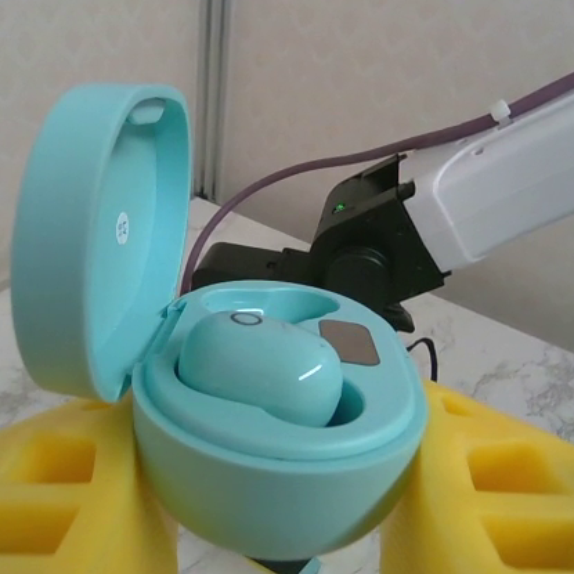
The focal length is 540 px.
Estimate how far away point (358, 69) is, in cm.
73.9
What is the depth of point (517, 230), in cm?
26.9
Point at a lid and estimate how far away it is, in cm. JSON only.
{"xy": [105, 285], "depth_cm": 7.8}
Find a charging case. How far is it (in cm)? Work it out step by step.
Position in the image: (271, 488)
Endpoints: (30, 152), (370, 528)
Apparent size = sqrt((370 - 30)**2 + (528 - 152)**2) = 507 px
True size ~ 5.7 cm
Distance from the camera = focal length * true size / apparent size = 540 * 5.7 / 507 = 6.1 cm
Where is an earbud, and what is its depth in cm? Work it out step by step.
Position in the image: (253, 358)
Endpoints: (187, 338), (340, 390)
Apparent size = sqrt((340 - 187)**2 + (390 - 338)**2) = 162 px
True size ~ 2.0 cm
Distance from the camera = focal length * true size / apparent size = 540 * 2.0 / 162 = 6.7 cm
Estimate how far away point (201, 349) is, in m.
0.066
